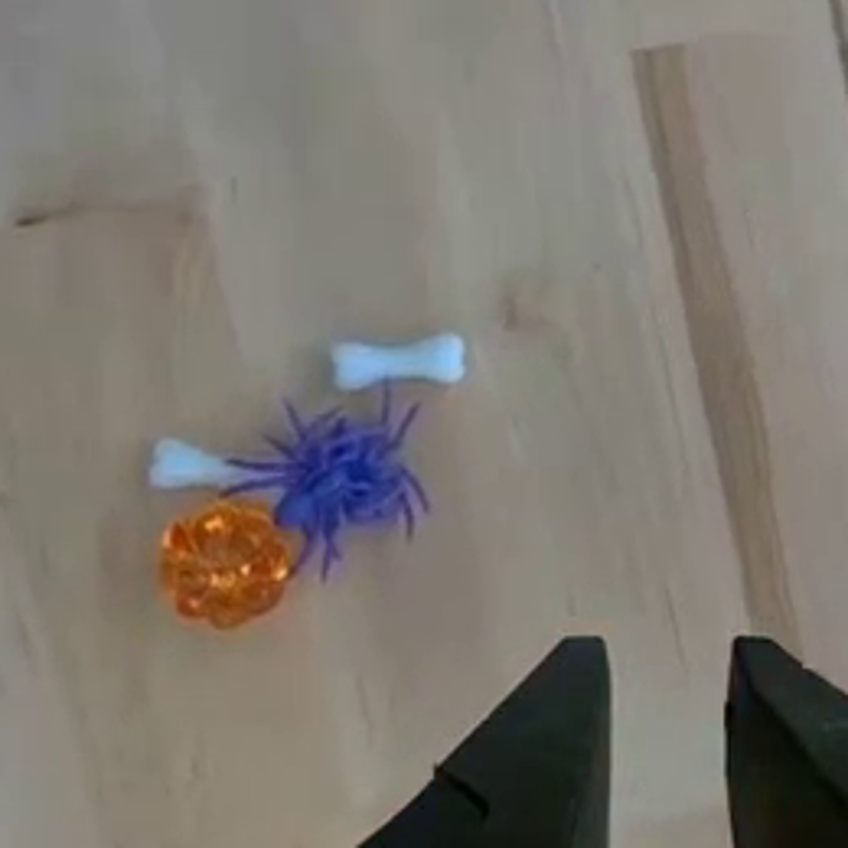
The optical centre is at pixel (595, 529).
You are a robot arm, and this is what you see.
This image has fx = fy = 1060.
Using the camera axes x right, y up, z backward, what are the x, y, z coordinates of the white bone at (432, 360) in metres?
[-0.029, 0.030, -0.203]
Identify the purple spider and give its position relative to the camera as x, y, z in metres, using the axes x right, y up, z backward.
[-0.045, 0.007, -0.198]
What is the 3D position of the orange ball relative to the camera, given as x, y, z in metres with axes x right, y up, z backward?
[-0.065, -0.007, -0.193]
